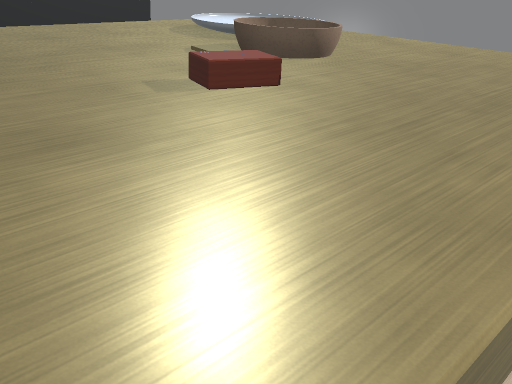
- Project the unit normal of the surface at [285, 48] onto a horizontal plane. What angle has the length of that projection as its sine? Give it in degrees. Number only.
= 68
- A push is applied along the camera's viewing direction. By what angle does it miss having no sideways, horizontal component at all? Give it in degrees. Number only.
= 67
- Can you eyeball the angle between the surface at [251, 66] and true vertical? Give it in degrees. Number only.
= 0
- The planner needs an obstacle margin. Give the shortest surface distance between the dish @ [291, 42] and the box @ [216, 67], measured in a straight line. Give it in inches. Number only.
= 3
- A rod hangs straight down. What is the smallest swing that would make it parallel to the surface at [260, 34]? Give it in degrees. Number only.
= 10
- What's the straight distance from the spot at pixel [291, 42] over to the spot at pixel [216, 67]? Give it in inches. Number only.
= 6
